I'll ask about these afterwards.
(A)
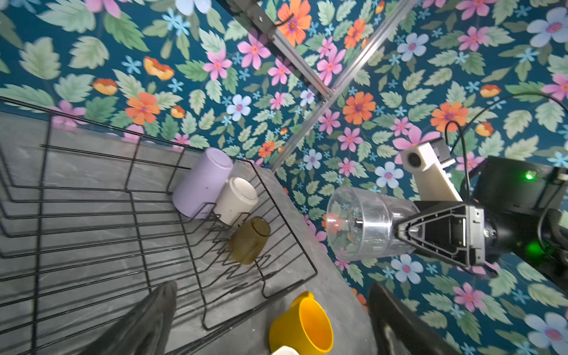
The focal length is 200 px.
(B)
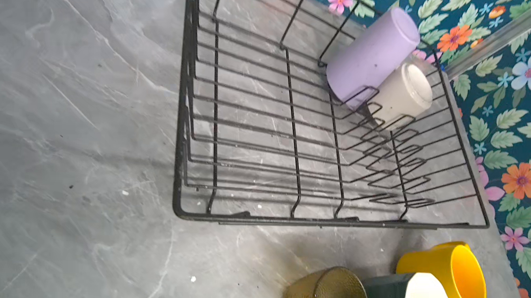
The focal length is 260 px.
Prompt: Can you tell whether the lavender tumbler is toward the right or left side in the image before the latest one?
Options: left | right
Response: left

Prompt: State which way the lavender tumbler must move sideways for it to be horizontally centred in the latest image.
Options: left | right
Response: left

